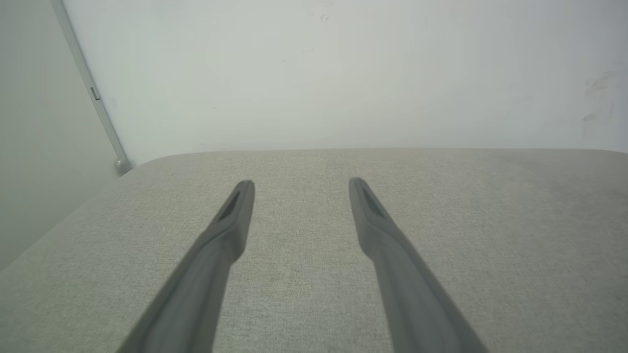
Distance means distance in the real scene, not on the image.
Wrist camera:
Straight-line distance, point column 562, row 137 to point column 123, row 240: 1.052 m.
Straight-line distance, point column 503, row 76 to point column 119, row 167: 1.170 m.
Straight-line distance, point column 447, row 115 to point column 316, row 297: 0.635 m.
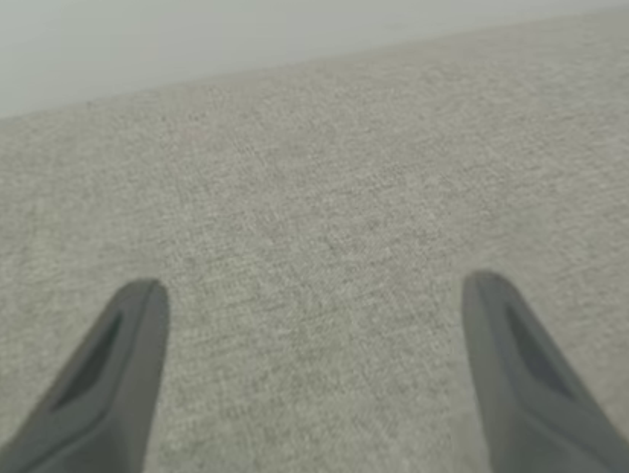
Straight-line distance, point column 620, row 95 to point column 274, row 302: 0.150 m.
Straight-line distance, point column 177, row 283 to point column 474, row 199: 0.080 m.
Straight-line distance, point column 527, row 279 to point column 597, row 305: 0.016 m.
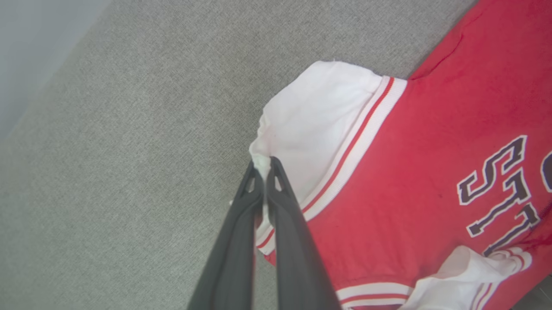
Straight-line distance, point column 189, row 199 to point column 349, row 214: 0.134 m.
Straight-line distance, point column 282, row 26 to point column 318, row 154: 0.107 m.
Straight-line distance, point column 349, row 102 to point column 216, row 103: 0.106 m.
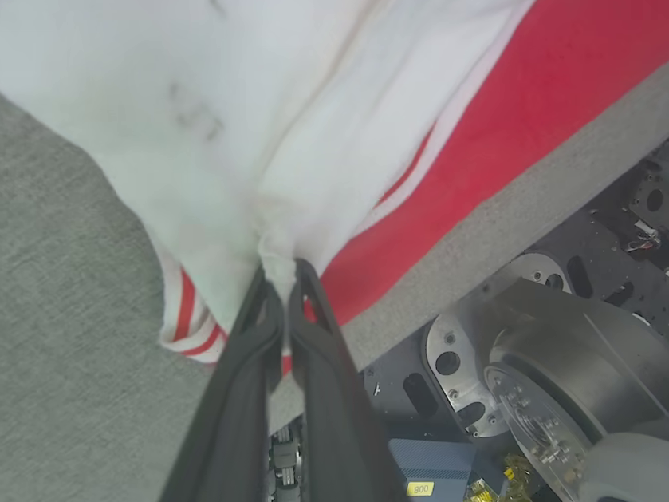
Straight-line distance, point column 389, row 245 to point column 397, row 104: 0.047 m.
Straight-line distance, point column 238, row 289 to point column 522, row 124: 0.117 m.
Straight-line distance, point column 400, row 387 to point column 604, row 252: 0.262 m.
